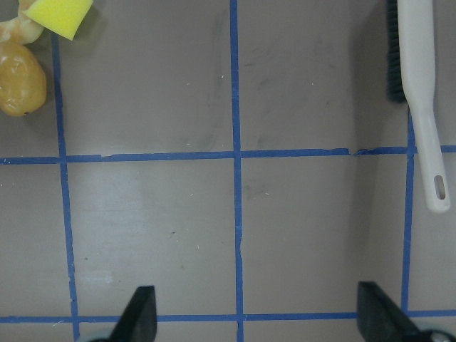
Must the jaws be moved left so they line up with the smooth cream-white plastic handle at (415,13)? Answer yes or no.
no
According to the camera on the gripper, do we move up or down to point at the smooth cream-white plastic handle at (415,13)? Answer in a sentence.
Going by the hand-eye camera, the hand must shift toward the smooth cream-white plastic handle at (415,13) up.
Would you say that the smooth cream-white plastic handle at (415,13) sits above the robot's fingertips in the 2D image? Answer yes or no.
Yes.
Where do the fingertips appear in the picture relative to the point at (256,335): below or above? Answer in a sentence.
In the picture, the fingertips are above the point at (256,335).
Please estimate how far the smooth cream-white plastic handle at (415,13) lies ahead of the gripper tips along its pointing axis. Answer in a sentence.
In the gripper's forward direction, the gap from the tips to the smooth cream-white plastic handle at (415,13) measures 9.9 inches.
